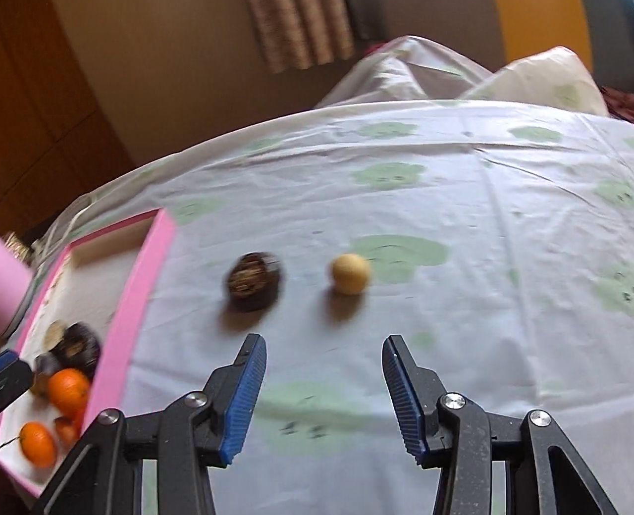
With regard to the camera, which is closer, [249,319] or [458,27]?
[249,319]

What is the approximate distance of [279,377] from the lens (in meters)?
0.169

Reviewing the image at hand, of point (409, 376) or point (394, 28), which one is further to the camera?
point (394, 28)

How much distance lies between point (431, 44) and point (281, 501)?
0.792 m

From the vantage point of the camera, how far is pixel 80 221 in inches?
16.98

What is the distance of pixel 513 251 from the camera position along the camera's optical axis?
0.180 metres

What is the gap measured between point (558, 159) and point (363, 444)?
1.024 feet

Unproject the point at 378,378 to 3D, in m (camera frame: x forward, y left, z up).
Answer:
(0.153, -0.033, -0.065)

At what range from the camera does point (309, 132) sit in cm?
37.0

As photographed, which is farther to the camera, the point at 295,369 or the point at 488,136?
the point at 488,136

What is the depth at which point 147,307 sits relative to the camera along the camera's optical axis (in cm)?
23.8

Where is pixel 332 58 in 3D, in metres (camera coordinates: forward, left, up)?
(0.856, -0.048, 0.660)

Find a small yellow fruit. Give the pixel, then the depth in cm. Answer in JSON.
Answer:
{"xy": [350, 273], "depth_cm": 18.5}

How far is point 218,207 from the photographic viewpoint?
31.3 centimetres

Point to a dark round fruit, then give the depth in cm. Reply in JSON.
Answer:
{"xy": [254, 282], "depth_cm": 19.9}

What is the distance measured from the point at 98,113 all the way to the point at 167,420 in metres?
1.878

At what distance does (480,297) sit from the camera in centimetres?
16.7

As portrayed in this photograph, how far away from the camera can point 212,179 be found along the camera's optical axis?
35.6 cm

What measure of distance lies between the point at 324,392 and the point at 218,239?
0.585 ft
